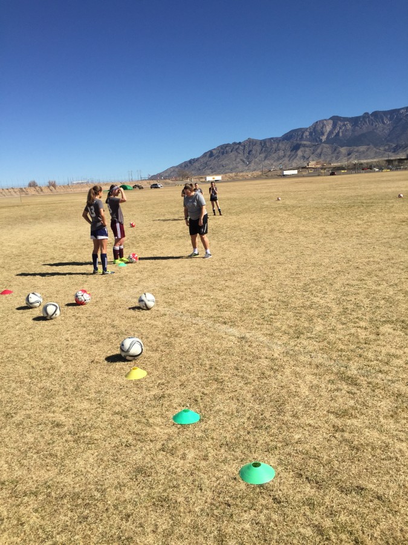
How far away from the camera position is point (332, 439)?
358cm

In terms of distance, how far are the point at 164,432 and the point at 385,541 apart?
2010mm

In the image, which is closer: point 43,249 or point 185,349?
point 185,349

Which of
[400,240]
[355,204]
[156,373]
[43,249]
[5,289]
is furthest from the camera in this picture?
[355,204]

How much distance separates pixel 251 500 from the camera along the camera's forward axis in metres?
2.96

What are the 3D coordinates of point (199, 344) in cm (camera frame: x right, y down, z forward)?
(-6, 107, 580)

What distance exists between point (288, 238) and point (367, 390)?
10.5 meters

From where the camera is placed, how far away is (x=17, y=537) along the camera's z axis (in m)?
2.74

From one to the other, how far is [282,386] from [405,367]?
63.5 inches

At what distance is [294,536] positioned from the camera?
104 inches

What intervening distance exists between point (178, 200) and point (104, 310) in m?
34.7

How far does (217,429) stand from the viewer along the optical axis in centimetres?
380

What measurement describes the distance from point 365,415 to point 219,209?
65.9 feet

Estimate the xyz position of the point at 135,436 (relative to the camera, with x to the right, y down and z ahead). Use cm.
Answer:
(-66, 158, 375)

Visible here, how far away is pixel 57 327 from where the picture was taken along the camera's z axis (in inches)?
273

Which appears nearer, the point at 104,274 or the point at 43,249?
the point at 104,274

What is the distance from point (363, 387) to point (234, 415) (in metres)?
1.56

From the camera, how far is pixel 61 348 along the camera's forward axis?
5.94m

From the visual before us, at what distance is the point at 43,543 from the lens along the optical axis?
8.83 ft

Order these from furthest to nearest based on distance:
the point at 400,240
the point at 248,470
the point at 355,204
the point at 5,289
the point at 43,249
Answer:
the point at 355,204
the point at 43,249
the point at 400,240
the point at 5,289
the point at 248,470

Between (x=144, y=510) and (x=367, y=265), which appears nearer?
(x=144, y=510)

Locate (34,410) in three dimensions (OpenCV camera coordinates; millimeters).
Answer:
(-1863, 1515, 4273)

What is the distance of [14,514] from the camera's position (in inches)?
116
